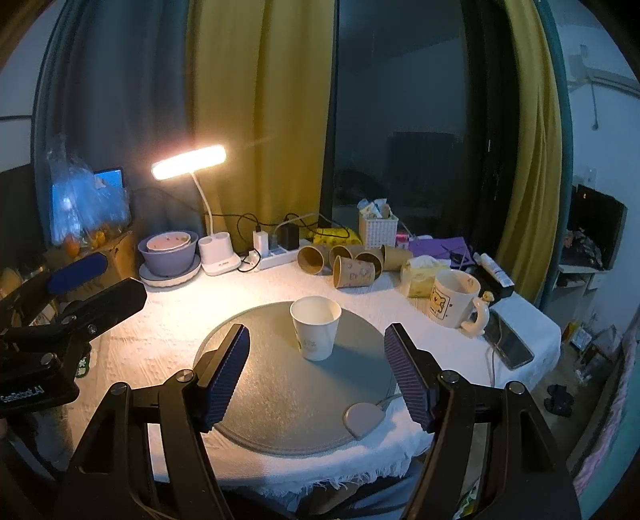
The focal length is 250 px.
Is the cup over 10 cm across?
1. Yes
2. No
2
Where the cup seen at x=314, y=315 currently is, that's where the grey disc seen at x=287, y=405 should go; what's the move in the camera's left/right, up/down and forward/back directions?
1. 3.4 cm left; 10.5 cm up; 9.5 cm forward
2. 3.4 cm right; 10.5 cm up; 9.5 cm forward
3. 3.4 cm right; 10.5 cm down; 9.5 cm forward
4. 3.4 cm left; 10.5 cm down; 9.5 cm forward
2
